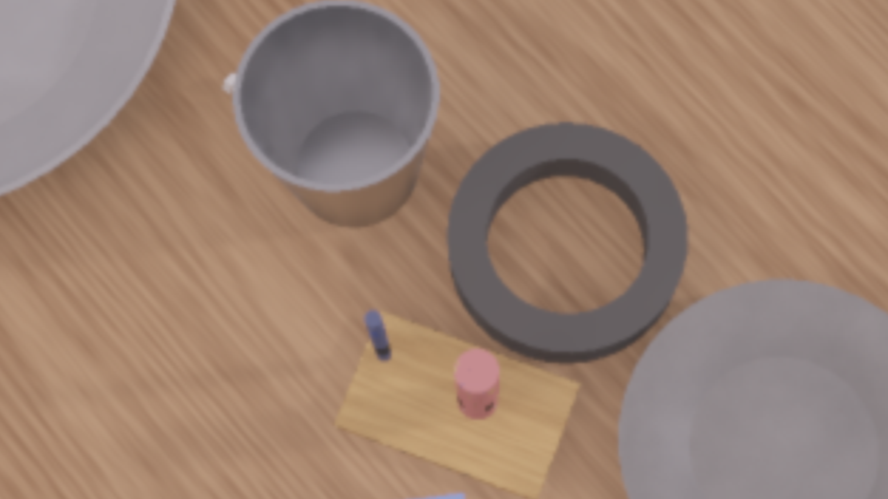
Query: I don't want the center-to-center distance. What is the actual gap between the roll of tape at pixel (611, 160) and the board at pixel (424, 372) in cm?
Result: 0.5
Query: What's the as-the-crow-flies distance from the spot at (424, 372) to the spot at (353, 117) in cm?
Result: 13.5
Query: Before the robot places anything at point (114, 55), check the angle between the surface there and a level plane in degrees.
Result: 27
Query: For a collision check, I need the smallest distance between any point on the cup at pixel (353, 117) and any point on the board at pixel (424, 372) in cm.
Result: 4.3
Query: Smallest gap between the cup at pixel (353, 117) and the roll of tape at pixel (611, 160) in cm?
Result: 2.0
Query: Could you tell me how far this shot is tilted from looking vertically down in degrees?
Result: 18
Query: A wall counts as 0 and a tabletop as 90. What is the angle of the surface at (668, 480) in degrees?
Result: 67
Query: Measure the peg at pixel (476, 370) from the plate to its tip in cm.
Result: 6.1
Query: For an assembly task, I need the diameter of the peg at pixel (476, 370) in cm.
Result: 1.9
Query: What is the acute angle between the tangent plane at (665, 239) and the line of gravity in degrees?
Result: 89
